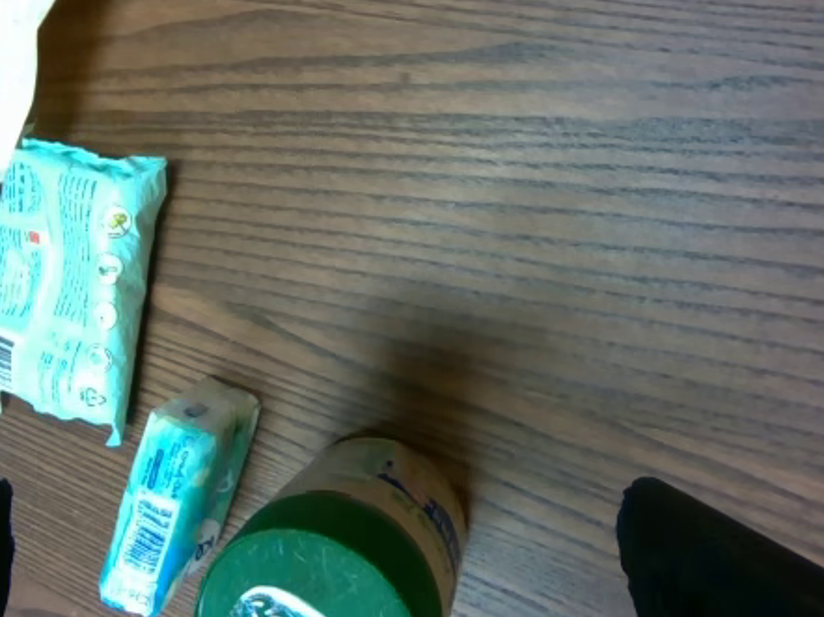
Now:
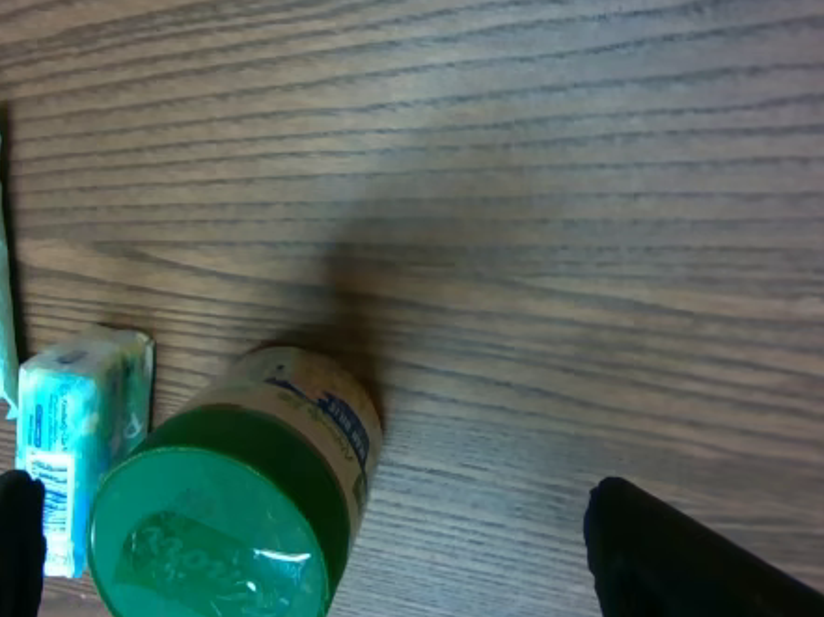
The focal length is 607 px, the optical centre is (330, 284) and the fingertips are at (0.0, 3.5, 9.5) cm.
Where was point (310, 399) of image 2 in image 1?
[418, 503]
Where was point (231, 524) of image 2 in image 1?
[340, 615]
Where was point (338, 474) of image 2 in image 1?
[439, 585]
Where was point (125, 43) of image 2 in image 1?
[299, 133]
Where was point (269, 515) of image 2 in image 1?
[380, 616]
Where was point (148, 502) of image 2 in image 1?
[265, 576]
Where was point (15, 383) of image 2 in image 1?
[135, 420]
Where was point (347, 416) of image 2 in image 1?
[447, 526]
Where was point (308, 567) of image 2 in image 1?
out of view
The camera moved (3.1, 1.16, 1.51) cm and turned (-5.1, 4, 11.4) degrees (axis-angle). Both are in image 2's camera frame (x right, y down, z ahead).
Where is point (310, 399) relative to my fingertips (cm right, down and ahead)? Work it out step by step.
In image 1: (418, 503)
Lens distortion: small
With the camera's turn undone = (418, 503) rotated by (5.1, -4, -11.4) degrees = (408, 426)
Shift in x = 408 - 310 = 98 px
Pixels from centre = 408 - 330 = 78 px
Depth = (focal length · move right - pixels from centre · move ahead) / shift = (607 · 3.1 - 78 · 1.51) / 98 = (1881.7 - 117.78) / 98 = 1763.92 / 98 = 18.0 cm
Right of the camera = (x - centre x) · depth / focal length = (310 - 330) · 18.0 / 607 = -0.6 cm
Down from the camera = (y - centre y) · depth / focal length = (399 - 284) · 18.0 / 607 = 3.4 cm
Offset = (right, down, depth) - fingertips = (-0.6, 3.4, 18.0) - (0.0, 3.5, 9.5) = (-0.6, -0.1, 8.5) cm
Between the fingers? no
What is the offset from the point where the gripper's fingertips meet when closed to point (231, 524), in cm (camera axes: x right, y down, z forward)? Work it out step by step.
In image 1: (340, 615)
Lens distortion: small
With the camera's turn undone = (340, 615) rotated by (5.1, -4, -11.4) degrees = (355, 544)
Shift in x = 355 - 231 = 124 px
Pixels from centre = 355 - 330 = 25 px
Depth = (focal length · move right - pixels from centre · move ahead) / shift = (607 · 3.1 - 25 · 1.51) / 124 = (1881.7 - 37.75) / 124 = 1843.95 / 124 = 14.9 cm
Right of the camera = (x - centre x) · depth / focal length = (231 - 330) · 14.9 / 607 = -2.4 cm
Down from the camera = (y - centre y) · depth / focal length = (524 - 284) · 14.9 / 607 = 5.9 cm
Offset = (right, down, depth) - fingertips = (-2.4, 5.9, 14.9) - (0.0, 3.5, 9.5) = (-2.4, 2.4, 5.4) cm
Between the fingers? no
